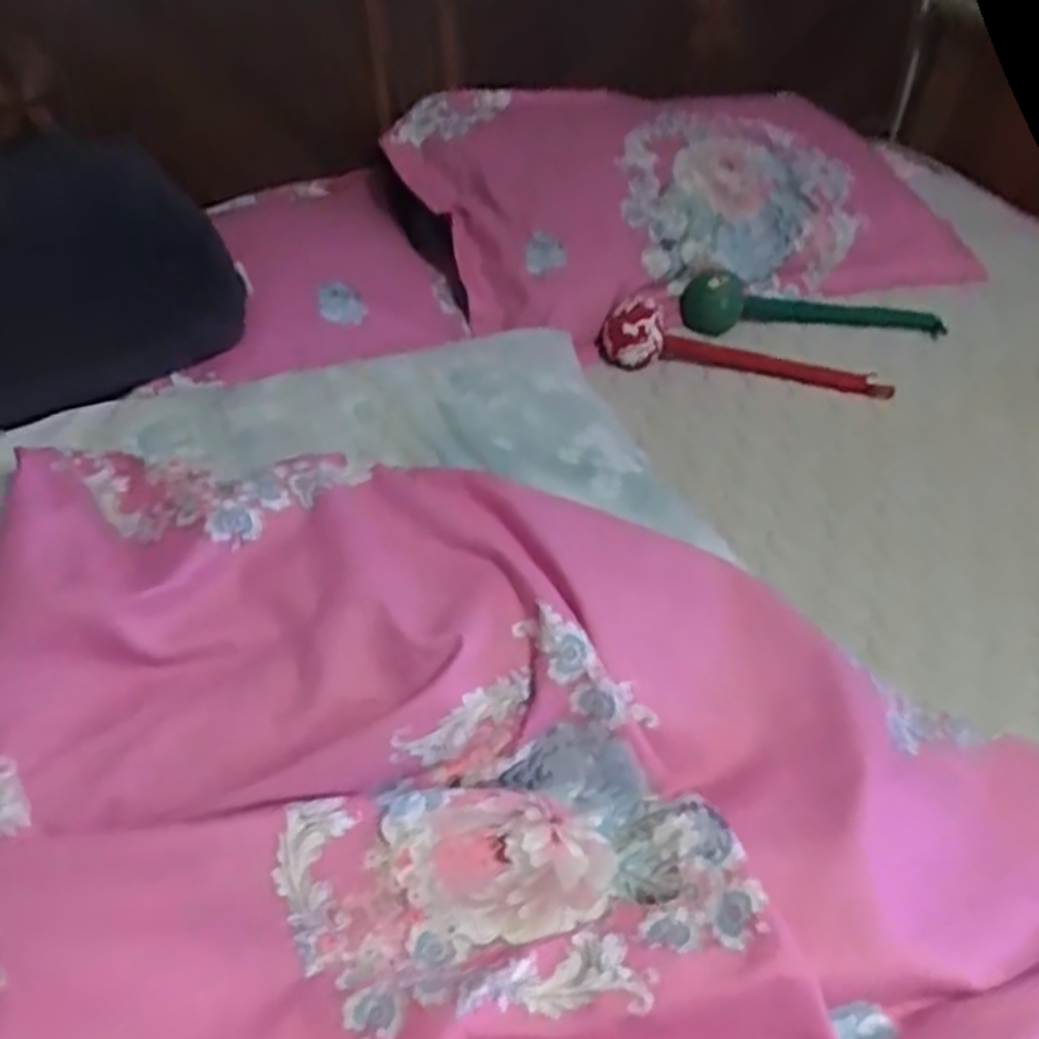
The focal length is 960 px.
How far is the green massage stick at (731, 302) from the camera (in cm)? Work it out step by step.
Edges: (681, 317), (941, 318)
Actual size ≈ 31.4 cm
Size in pixels = √((941 − 681)² + (318 − 317)²) = 260 px
Distance = focal length × actual size ÷ size in pixels = 960 × 31.4 ÷ 260 = 115.9 cm
